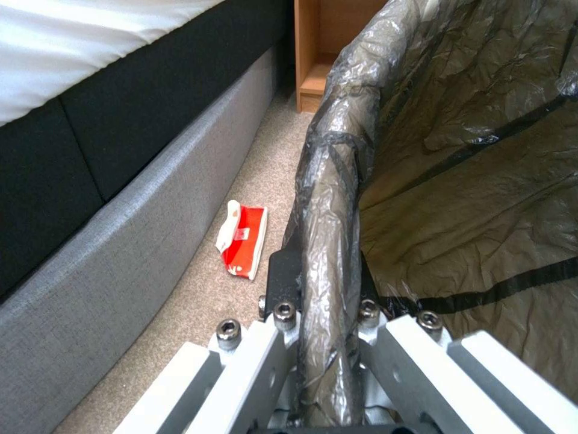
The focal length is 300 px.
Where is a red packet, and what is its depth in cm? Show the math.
Location: (241, 234)
Edges: (218, 234), (262, 244)
Size in pixels = √((262 - 218)² + (244 - 234)²) = 45 px
Actual size ≈ 10.1 cm
Depth = focal length · actual size / size in pixels = 300 · 10.1 / 45 = 67.3 cm
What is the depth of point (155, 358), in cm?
52.5
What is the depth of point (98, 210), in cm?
49.1
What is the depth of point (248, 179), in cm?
81.0
